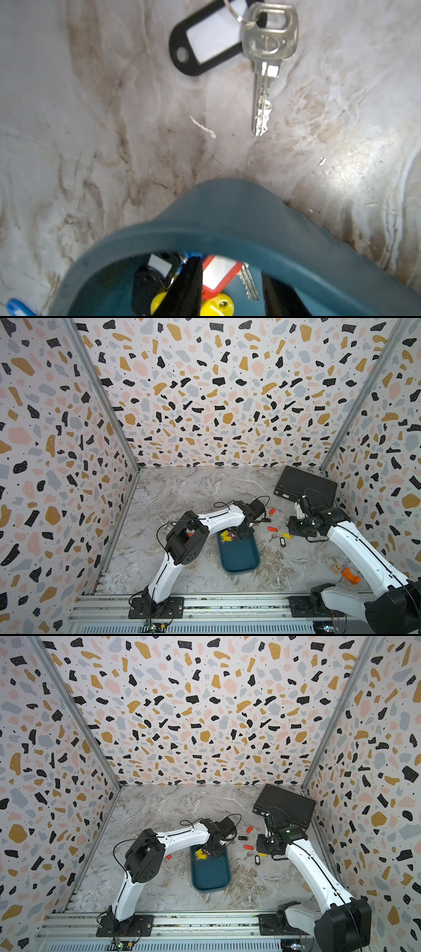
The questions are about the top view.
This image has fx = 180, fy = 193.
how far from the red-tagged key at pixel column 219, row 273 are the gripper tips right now Roughly 26 millimetres.
